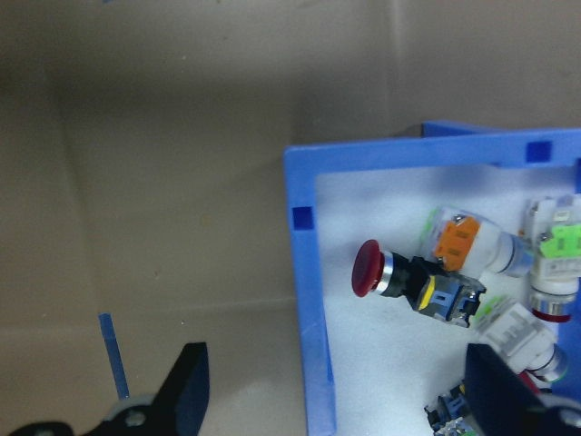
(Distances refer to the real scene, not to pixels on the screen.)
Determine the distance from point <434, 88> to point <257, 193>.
Close to 125 mm.
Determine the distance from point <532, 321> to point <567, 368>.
Close to 56 mm.
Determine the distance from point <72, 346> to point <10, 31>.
Close to 203 mm.
